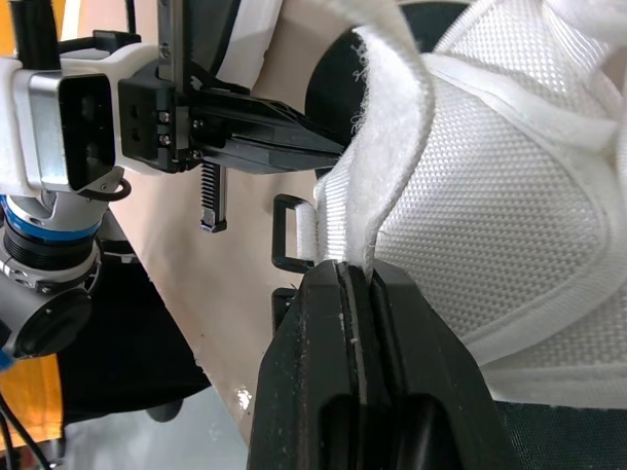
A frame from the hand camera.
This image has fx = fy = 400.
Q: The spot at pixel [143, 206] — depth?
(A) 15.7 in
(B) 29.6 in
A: A
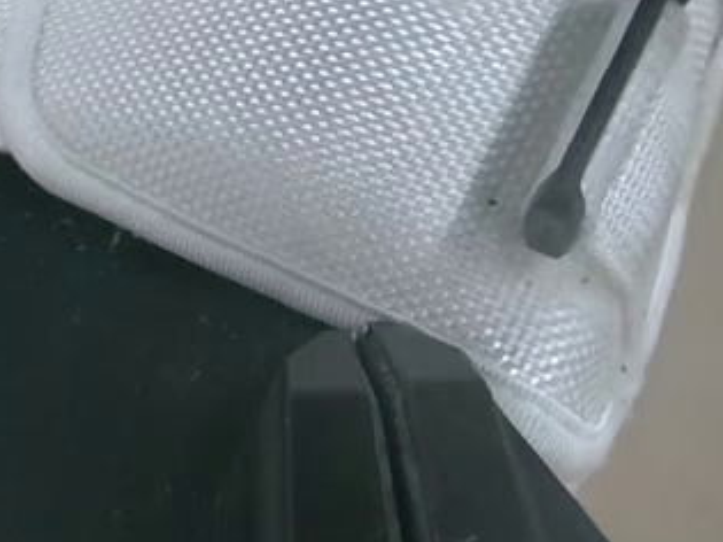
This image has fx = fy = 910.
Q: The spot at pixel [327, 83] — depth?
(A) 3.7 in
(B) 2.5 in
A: A
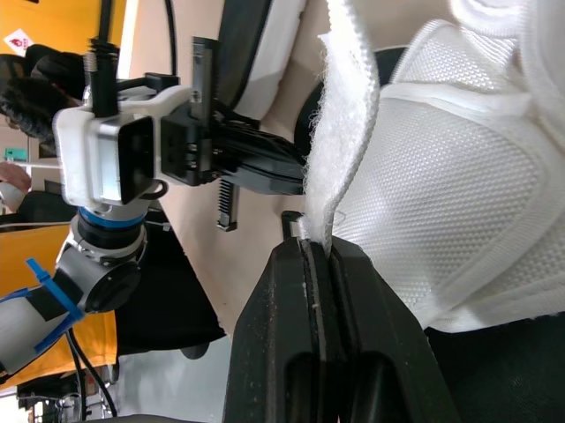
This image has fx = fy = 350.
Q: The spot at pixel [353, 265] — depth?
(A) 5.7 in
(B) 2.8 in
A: B
